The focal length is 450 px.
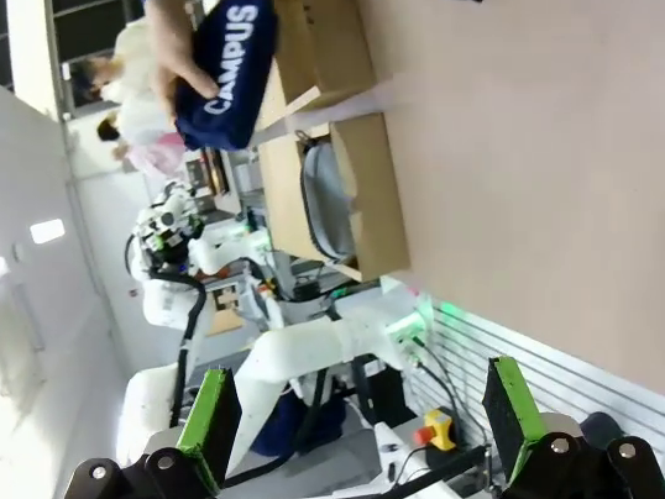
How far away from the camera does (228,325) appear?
3426mm

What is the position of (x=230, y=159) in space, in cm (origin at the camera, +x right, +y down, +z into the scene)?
(-52.2, -46.0, 223.8)

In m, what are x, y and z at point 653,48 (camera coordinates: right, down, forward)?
(0.227, -0.144, 0.239)

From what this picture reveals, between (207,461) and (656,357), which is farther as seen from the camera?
(656,357)

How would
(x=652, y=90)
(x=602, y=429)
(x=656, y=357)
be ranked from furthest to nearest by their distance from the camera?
(x=602, y=429) > (x=656, y=357) > (x=652, y=90)

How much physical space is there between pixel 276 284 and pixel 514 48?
234.0 cm

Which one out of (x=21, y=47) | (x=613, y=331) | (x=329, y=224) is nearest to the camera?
(x=613, y=331)

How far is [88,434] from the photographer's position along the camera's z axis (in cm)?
319.8

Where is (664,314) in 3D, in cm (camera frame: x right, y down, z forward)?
(26.8, 5.1, 29.1)

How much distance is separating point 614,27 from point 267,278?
8.454ft

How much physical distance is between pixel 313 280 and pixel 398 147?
1996 millimetres

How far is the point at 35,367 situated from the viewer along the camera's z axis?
2.679 metres

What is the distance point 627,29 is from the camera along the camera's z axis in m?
0.253

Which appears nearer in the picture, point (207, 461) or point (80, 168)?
point (207, 461)

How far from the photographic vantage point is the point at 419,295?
3.197 feet

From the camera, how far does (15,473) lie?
182.5 cm

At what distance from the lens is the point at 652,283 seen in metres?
0.299

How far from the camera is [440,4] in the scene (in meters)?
0.442

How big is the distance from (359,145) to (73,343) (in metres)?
4.092

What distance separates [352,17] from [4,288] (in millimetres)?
3100

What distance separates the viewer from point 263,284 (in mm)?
2763

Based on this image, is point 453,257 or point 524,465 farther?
point 453,257

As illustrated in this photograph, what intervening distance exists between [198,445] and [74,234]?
18.410 feet
